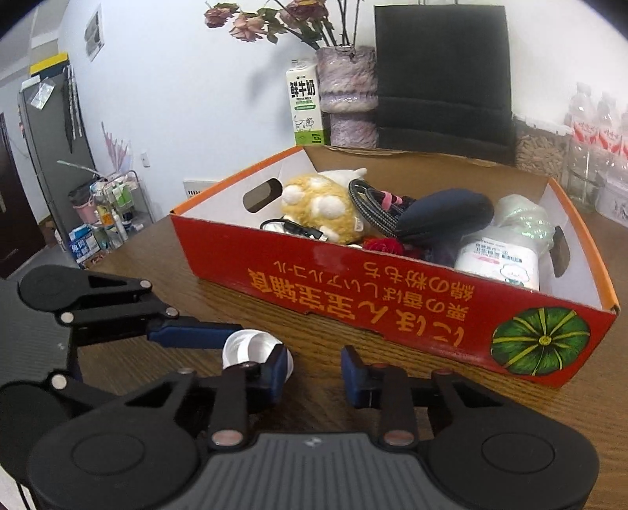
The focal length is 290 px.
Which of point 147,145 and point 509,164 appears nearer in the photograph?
point 509,164

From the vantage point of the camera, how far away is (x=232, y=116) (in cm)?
83.4

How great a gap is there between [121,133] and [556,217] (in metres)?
2.006

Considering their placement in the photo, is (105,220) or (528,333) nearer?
(528,333)

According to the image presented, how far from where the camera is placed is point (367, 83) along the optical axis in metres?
0.475

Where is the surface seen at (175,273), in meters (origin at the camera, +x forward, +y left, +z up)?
(0.289, 0.149, 0.011)

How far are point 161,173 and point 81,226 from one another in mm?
1438

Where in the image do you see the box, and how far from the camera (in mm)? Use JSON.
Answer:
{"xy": [393, 290], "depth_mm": 154}

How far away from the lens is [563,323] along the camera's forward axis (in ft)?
0.350

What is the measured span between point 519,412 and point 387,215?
0.662 ft

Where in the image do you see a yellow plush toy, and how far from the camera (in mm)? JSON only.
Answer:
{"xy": [318, 206], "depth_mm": 263}

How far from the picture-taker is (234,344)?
0.145 m

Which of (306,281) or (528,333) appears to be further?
(306,281)

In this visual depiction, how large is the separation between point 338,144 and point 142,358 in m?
0.557

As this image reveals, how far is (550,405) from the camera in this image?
126 mm

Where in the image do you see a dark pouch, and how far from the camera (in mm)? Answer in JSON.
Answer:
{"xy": [444, 214], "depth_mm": 171}

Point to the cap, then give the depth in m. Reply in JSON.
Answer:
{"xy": [247, 347], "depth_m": 0.141}

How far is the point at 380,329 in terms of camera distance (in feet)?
0.594

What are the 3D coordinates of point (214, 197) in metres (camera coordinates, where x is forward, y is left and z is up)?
(0.265, 0.098, 0.085)

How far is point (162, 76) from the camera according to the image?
880 millimetres

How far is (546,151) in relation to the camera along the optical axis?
1.116 feet
